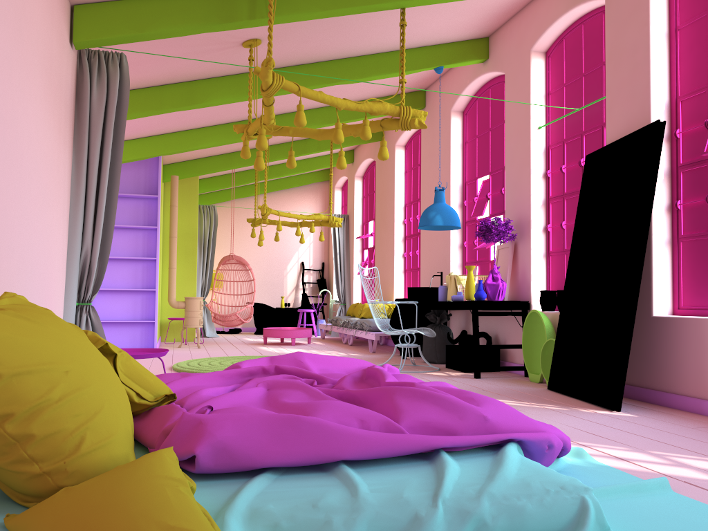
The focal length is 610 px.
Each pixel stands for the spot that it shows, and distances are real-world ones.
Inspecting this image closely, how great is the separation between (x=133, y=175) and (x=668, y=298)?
7.56 metres

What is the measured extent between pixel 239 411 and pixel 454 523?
0.80 meters

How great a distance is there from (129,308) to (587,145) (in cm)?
677

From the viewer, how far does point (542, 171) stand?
22.2ft

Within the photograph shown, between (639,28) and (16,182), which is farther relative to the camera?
(639,28)

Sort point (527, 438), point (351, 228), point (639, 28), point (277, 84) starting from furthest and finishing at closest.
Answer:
point (351, 228), point (639, 28), point (277, 84), point (527, 438)

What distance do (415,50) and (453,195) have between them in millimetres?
2159

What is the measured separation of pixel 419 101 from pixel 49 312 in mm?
8256

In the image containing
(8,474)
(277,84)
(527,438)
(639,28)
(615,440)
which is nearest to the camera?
(8,474)

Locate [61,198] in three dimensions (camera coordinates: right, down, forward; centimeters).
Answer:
(-205, -52, 431)

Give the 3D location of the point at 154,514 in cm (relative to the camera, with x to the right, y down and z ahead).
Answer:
(-47, 57, 145)

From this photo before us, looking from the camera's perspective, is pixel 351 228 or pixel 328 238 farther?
pixel 328 238

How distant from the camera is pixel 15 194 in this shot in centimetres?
308

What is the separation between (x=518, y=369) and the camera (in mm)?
6535

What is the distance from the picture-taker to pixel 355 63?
23.6ft

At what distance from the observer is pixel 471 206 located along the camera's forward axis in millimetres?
8531

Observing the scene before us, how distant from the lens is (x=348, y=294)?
13530 mm

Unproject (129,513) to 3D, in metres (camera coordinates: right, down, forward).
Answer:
(-0.53, 0.57, 1.44)

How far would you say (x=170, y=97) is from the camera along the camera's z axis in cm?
659

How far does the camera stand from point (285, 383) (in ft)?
9.05

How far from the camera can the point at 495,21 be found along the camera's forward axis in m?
7.18

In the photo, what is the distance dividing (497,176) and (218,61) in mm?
3703
